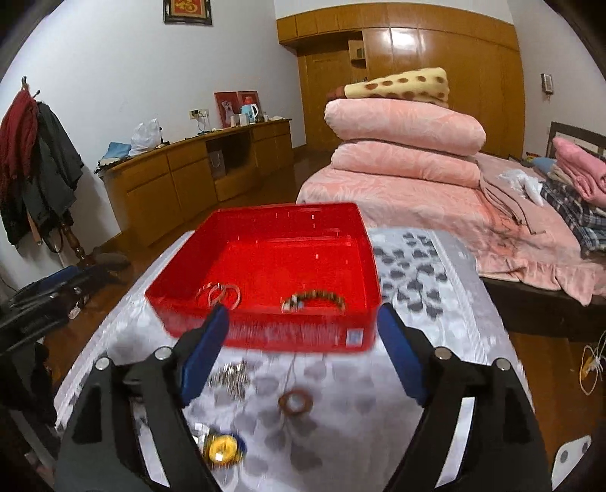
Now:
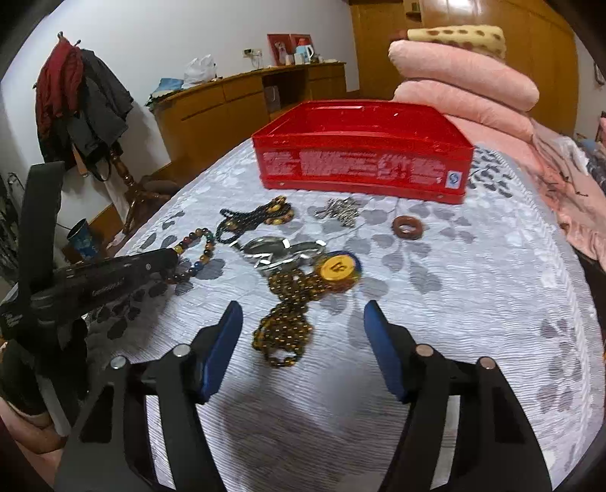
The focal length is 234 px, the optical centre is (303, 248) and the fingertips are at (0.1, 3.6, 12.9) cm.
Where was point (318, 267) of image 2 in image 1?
[207, 447]
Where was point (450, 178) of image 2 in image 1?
[350, 336]
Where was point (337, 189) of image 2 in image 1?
[233, 344]
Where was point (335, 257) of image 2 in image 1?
[220, 440]
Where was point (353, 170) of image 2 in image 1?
[241, 335]
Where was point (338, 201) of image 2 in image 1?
[230, 366]
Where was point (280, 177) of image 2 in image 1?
[179, 332]
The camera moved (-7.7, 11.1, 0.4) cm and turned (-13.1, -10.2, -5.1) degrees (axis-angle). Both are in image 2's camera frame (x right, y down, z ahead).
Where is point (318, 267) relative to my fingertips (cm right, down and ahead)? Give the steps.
Match in image 1: (207, 447)
Lens distortion: too large to triangulate
Depth ≈ 16.9 cm
Right of the camera = (x - centre x) × depth / focal length = (318 - 303) × 16.9 / 234 = 1.1 cm
Down from the camera = (y - centre y) × depth / focal length = (267 - 248) × 16.9 / 234 = 1.4 cm
Offset = (right, down, depth) - fingertips = (1.1, 1.4, 16.9) - (0.1, 3.6, 12.9) = (1.0, -2.2, 4.0) cm
Would closing now pinch that exact spot? no
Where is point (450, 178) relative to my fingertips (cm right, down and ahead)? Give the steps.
Match in image 1: (350, 336)
Lens distortion: too large to triangulate
Depth ≈ 19.6 cm
Right of the camera ≈ 14.9 cm
Down from the camera ≈ -7.1 cm
Offset = (right, down, depth) - fingertips = (14.9, -7.1, 19.6) - (0.1, 3.6, 12.9) = (14.8, -10.7, 6.7) cm
Would closing now pinch that exact spot? no
